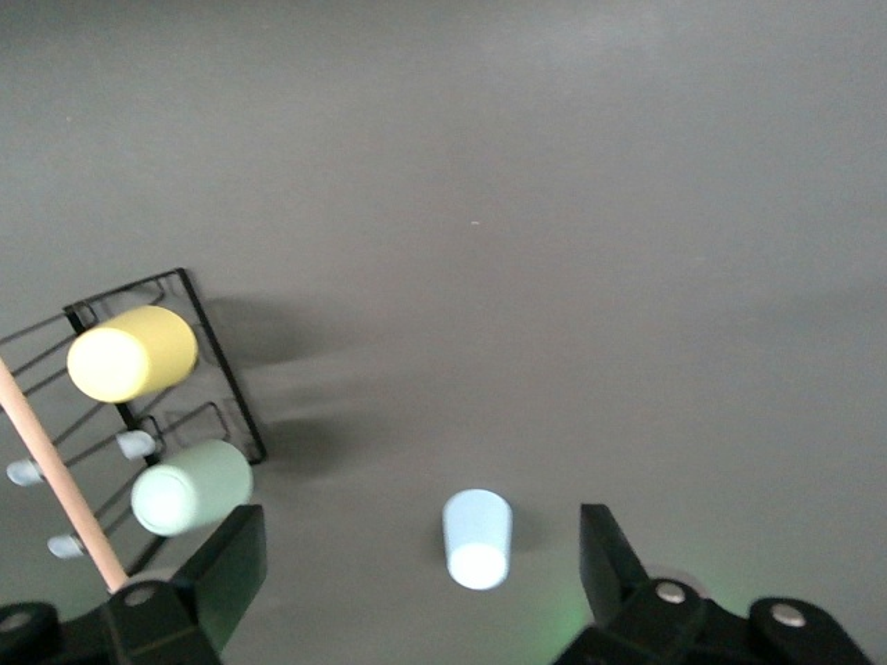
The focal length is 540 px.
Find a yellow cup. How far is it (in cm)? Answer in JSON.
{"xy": [136, 353], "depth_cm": 40.3}
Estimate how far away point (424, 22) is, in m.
0.459
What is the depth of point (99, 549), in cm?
42.7
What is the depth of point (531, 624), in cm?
67.4
